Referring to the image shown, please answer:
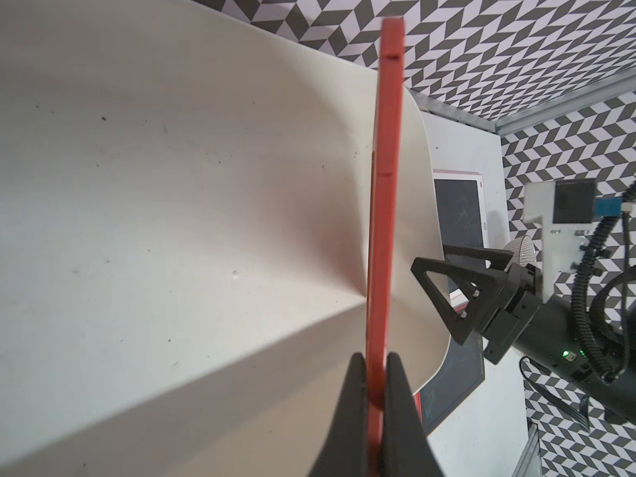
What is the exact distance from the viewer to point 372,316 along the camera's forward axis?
0.077 m

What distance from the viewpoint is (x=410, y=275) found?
0.298m

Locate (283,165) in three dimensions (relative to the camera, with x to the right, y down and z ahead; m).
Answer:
(-0.029, -0.060, 0.243)

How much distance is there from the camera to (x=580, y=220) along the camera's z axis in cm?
19.6

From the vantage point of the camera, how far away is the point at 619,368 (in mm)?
179

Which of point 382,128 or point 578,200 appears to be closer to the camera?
point 382,128

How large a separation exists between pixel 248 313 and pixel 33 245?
0.429 ft

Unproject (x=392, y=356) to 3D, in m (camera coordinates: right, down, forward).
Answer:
(0.023, 0.033, 0.081)

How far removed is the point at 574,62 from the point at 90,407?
0.695 m

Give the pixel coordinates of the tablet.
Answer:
[384, 204]

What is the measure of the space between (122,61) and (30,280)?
0.432ft

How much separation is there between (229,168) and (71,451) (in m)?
0.183

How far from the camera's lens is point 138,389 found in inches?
6.95

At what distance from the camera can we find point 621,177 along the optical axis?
0.517 m

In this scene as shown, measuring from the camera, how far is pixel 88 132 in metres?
0.169

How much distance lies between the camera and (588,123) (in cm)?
53.6

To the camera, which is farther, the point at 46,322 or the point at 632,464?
the point at 632,464
